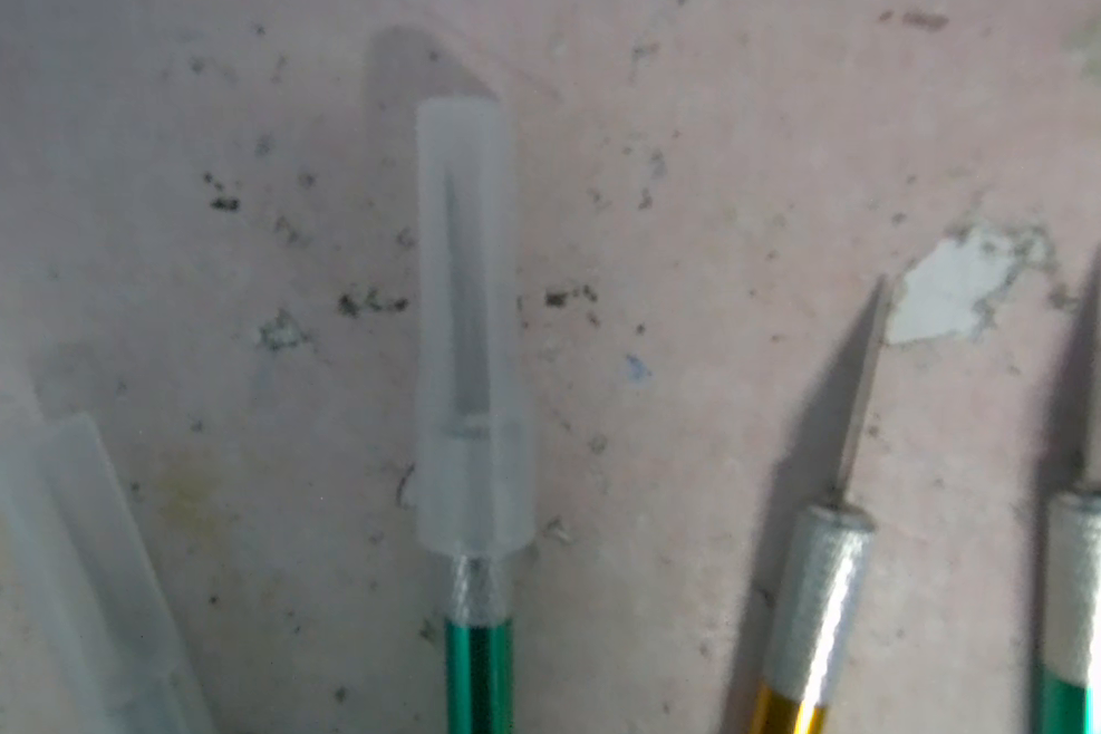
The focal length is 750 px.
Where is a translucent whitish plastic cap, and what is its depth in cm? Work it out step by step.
Location: (86, 570)
Endpoints: (48, 639), (162, 594)
Span in the image = √((162 - 48)² + (639 - 594)²) = 123 px
Real span ≈ 1.5 cm
Depth = focal length · real span / span in the image = 750 · 1.5 / 123 = 9.1 cm
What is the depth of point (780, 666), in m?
0.086
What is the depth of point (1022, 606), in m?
0.086
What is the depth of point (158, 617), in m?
0.086
